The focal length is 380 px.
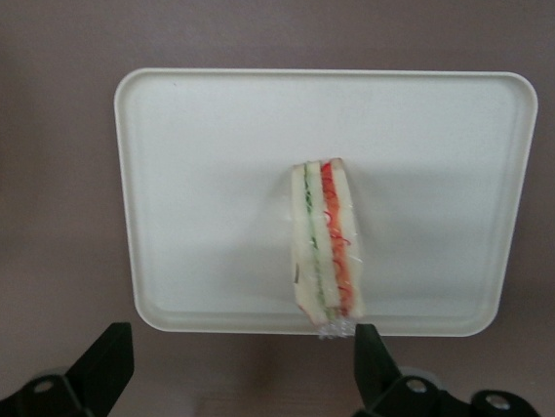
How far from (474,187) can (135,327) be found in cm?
38.4

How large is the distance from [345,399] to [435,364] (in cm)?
11.0

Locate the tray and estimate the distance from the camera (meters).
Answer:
(203, 162), 0.362 meters

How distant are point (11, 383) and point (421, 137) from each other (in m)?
0.533

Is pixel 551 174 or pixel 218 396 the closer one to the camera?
pixel 551 174

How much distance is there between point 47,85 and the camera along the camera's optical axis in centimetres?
34.5

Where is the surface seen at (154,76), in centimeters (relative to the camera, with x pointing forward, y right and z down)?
(34.0, -11.1, -11.9)

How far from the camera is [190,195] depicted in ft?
1.220

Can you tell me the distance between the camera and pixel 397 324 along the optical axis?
40.8 centimetres

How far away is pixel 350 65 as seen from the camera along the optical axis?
1.100 ft

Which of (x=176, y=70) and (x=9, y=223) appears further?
(x=9, y=223)

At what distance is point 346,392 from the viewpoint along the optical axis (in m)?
0.437

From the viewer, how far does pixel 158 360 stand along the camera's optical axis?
0.430m

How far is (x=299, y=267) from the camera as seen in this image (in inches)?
12.50

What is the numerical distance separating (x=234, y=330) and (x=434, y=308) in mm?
216

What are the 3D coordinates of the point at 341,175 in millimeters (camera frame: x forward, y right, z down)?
(348, 59, -30)

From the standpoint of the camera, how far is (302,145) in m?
0.356

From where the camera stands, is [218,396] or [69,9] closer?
[69,9]
